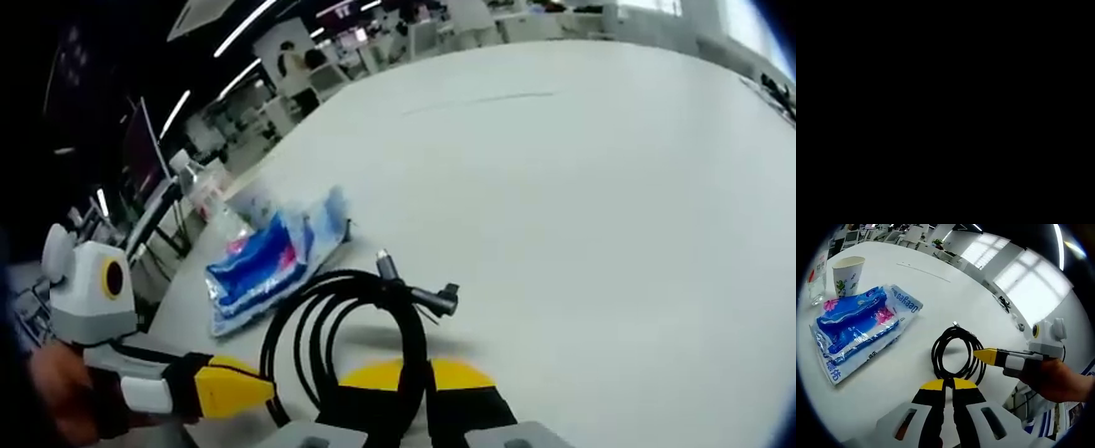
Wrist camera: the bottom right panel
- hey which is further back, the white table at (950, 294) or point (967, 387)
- the white table at (950, 294)
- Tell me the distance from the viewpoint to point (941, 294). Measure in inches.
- 13.1 inches
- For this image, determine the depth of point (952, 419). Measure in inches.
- 4.7 inches
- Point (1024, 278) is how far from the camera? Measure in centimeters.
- 165.8 centimeters
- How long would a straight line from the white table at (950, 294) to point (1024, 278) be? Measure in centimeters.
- 265.6 centimeters
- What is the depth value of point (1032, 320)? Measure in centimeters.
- 164.6 centimeters
